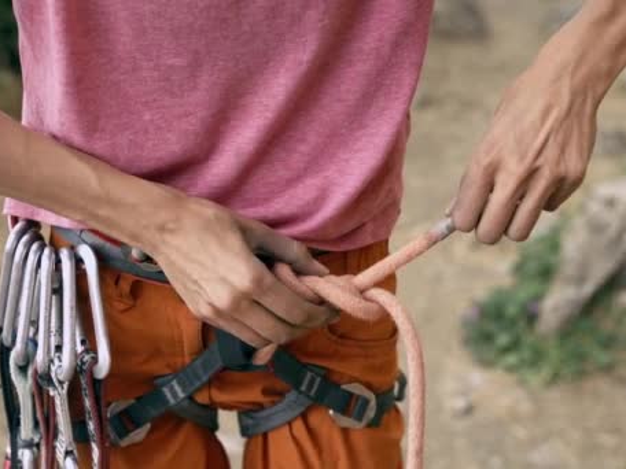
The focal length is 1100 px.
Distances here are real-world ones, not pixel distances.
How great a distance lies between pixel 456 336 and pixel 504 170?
215cm

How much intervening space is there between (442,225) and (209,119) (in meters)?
0.27

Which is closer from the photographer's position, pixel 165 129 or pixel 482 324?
pixel 165 129

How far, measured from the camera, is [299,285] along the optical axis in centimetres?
116

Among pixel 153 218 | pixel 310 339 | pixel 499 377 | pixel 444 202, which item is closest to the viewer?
pixel 153 218

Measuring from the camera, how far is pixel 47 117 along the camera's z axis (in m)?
1.19

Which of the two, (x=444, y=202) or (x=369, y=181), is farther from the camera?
(x=444, y=202)

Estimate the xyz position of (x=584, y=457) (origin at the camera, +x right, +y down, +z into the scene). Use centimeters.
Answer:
(69, 57, 280)

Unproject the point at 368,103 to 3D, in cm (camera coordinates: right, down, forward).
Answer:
(6, -15, 122)

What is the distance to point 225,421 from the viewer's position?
2845 mm

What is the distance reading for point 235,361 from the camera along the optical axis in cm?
128

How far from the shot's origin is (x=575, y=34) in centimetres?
115

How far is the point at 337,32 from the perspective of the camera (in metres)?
1.17

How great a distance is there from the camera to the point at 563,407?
2.94 meters

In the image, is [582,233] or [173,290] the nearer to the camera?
[173,290]

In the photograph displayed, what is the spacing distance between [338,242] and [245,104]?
0.21 metres

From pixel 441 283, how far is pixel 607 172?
3.39 ft

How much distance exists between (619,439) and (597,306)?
0.46 m

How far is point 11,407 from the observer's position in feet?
4.41

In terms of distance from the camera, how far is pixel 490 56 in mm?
5467

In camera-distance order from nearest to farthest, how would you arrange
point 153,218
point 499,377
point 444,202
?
point 153,218 < point 499,377 < point 444,202

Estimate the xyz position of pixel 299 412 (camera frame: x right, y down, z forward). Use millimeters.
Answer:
(-16, 221, 1365)

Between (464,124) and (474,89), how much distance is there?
16.6 inches
